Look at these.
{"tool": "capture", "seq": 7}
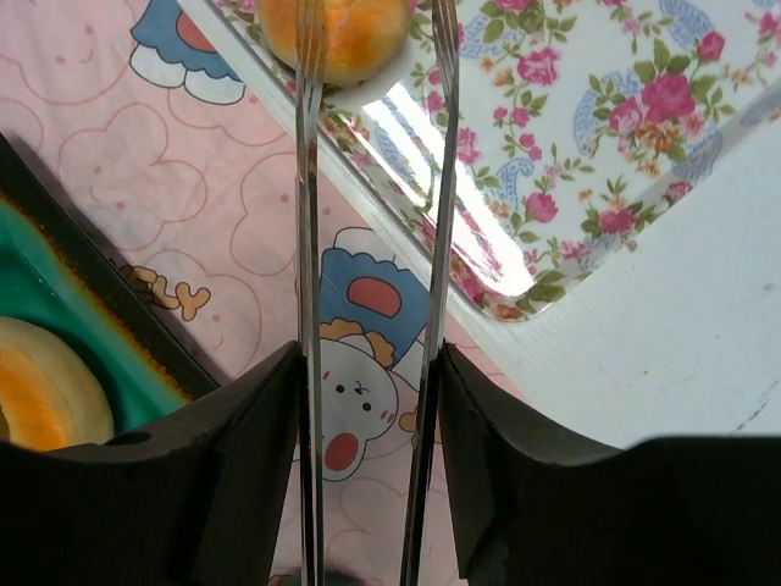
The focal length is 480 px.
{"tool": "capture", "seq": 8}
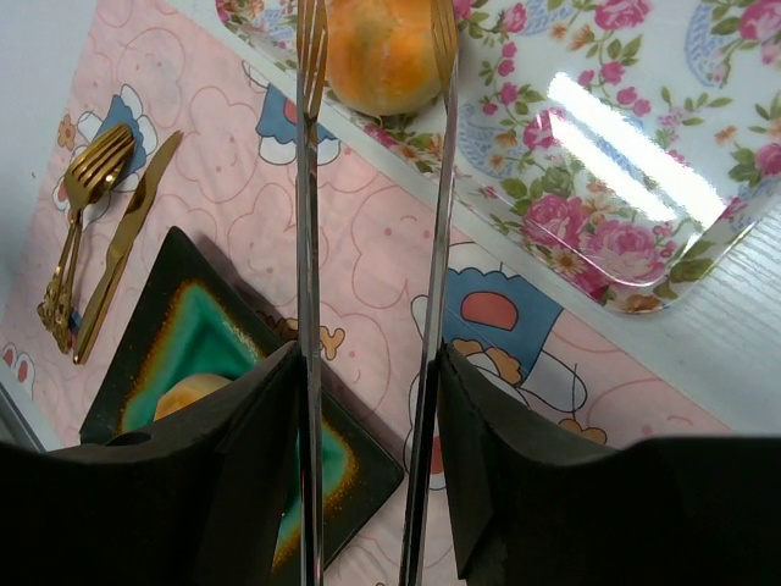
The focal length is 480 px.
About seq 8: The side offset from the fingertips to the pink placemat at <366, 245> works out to 0.7 cm to the left.
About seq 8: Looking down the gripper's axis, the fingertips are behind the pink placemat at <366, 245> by 10.4 cm.
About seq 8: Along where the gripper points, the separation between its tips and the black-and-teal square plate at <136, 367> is 9.1 cm.
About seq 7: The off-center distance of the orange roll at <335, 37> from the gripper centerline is 1.7 cm to the left.
